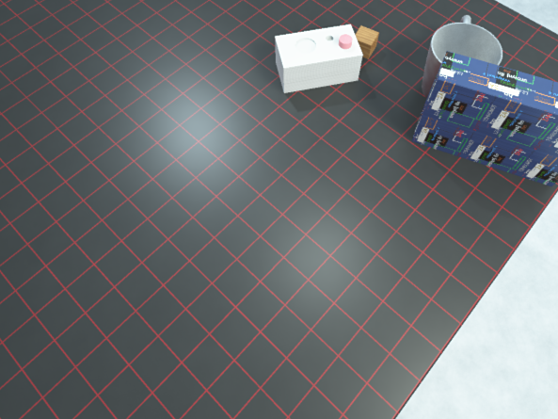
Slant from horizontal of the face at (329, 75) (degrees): 90 deg
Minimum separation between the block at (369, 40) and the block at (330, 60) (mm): 4 mm
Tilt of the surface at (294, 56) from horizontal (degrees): 1 deg
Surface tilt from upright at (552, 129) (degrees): 0 deg
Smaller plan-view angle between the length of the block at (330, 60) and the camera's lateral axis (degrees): 12 deg
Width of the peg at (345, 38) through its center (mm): 17 mm
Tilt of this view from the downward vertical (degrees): 24 deg
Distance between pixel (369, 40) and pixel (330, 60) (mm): 78 mm
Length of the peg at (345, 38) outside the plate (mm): 9 mm
